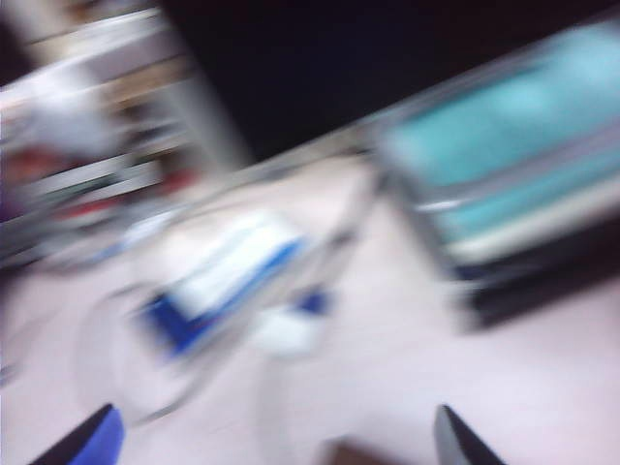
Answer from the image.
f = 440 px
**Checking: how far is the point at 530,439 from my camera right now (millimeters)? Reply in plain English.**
The estimated depth of the point at 530,439 from the camera is 331 millimeters.

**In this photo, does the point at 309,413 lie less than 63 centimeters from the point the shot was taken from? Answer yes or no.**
Yes.

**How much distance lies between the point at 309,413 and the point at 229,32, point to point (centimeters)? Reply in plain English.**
The distance from the point at 309,413 to the point at 229,32 is 31.1 centimeters.

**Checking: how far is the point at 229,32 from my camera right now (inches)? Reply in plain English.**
The distance between the lens and the point at 229,32 is 10.3 inches.

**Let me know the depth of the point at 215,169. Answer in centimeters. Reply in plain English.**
The point at 215,169 is at a depth of 59.5 centimeters.

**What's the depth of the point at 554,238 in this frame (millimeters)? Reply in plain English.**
Relative to the camera, the point at 554,238 sits at a depth of 369 millimeters.

